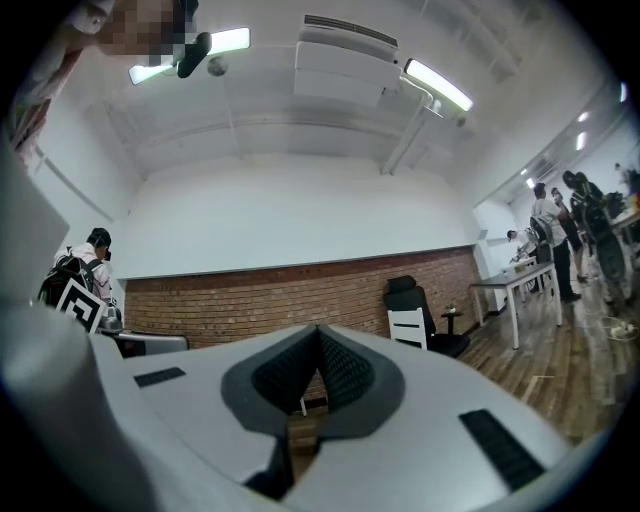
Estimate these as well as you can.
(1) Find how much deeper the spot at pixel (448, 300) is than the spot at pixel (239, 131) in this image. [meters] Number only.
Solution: 0.29
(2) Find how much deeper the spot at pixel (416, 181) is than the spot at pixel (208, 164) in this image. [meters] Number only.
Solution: 0.61
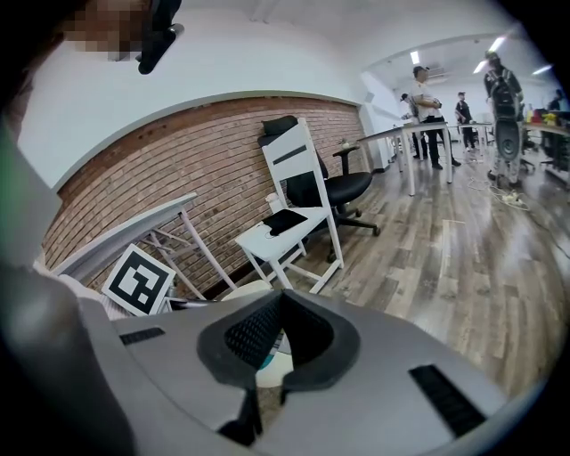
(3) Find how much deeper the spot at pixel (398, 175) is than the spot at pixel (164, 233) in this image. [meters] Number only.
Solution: 1.35
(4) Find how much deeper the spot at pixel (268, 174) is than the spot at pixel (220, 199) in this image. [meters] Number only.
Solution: 0.19
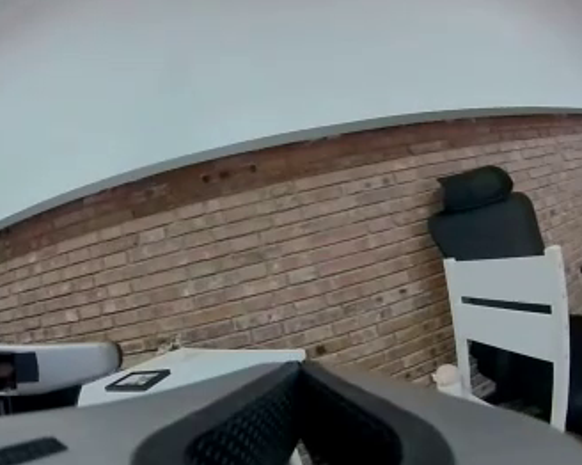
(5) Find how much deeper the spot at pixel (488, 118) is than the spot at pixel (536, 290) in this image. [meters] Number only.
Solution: 0.73
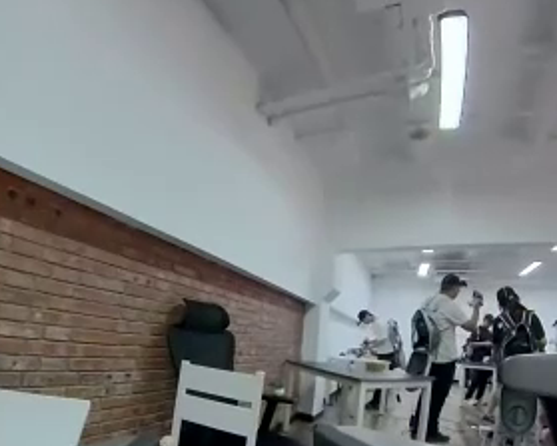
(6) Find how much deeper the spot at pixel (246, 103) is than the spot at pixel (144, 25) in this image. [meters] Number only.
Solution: 0.93
